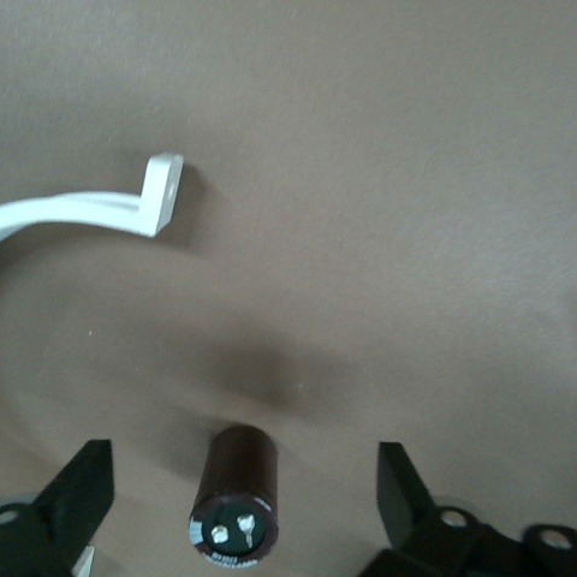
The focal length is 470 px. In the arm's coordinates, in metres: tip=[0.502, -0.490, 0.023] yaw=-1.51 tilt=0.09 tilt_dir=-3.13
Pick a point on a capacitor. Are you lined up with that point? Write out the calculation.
Capacitor: pixel (237, 509)
Where the gripper would land: (245, 469)
Gap right in the picture: about -0.001 m
Gap up in the picture: about -0.003 m
Picture right, in the arm's axes = (cos(yaw), sin(yaw)) = (cos(-1.51), sin(-1.51)) = (0.061, -0.998)
Picture up, in the arm's axes = (-sin(yaw), cos(yaw)) = (0.998, 0.061)
Move = gap right * picture right + gap up * picture up = -0.001 * (0.061, -0.998) + (-0.003) * (0.998, 0.061) = (-0.003, 0.001) m
Target = tip + move = (0.502, -0.490) + (-0.003, 0.001) = (0.499, -0.489) m
Distance to move = sqrt((-0.003)^2 + 0.001^2) = 0.003 m
Lined up (within 0.02 m)? 0.003 < 0.02, so yes
